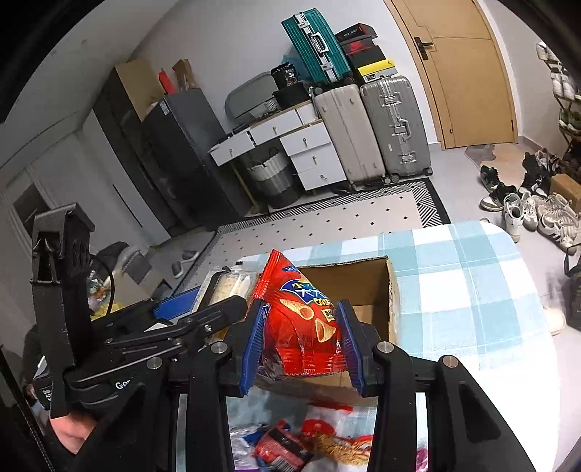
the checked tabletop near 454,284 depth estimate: 276 millimeters
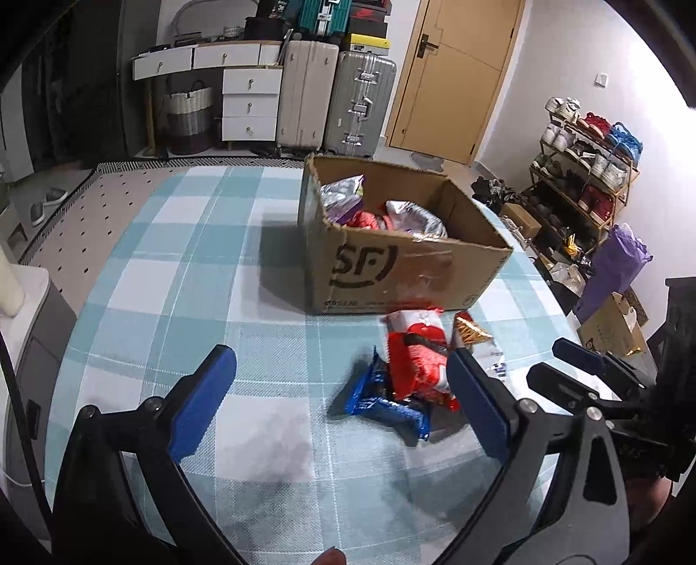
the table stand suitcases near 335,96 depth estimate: 1351 millimeters
